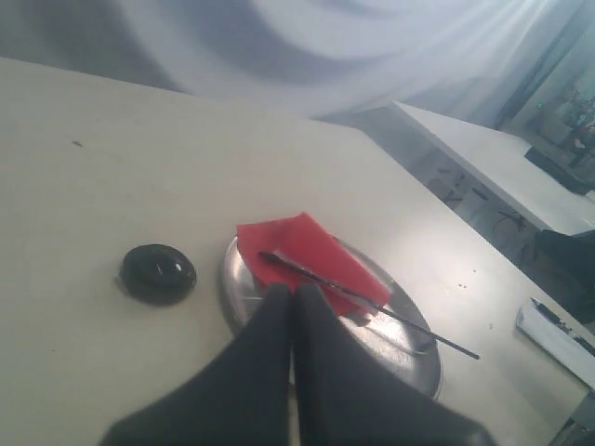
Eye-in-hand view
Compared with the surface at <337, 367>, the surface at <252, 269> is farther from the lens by 0.424m.
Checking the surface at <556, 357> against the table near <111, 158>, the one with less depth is the table near <111, 158>.
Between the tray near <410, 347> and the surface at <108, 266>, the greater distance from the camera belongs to the tray near <410, 347>.
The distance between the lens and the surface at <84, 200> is 0.468m.
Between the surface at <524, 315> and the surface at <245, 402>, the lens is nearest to the surface at <245, 402>.
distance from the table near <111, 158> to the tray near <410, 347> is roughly 0.411m
